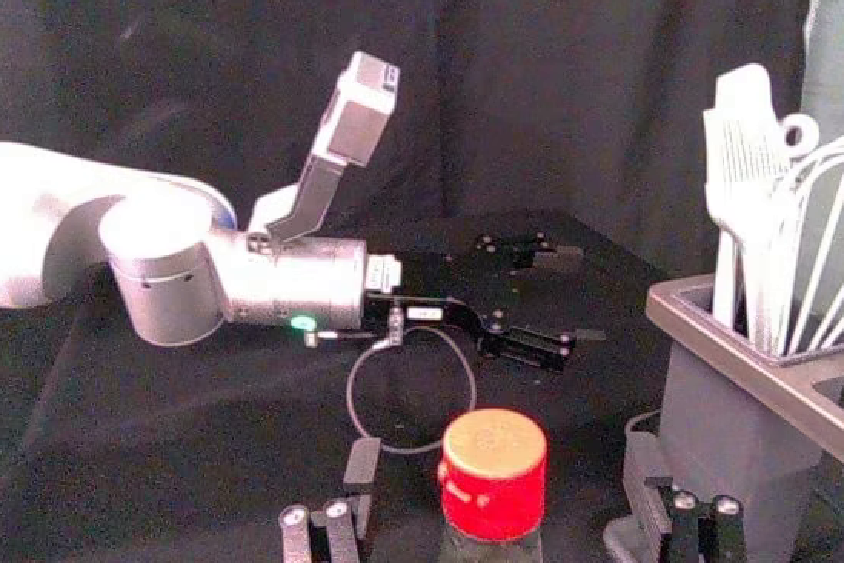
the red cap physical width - 1.1 inches
